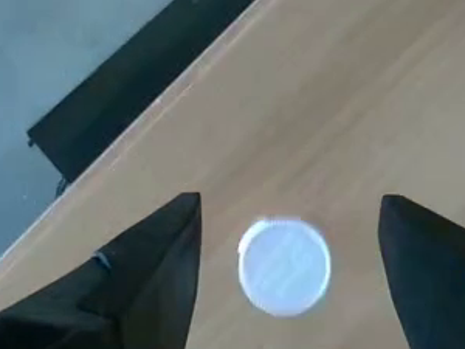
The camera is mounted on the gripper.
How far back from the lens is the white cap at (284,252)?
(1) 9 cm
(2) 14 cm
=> (2) 14 cm
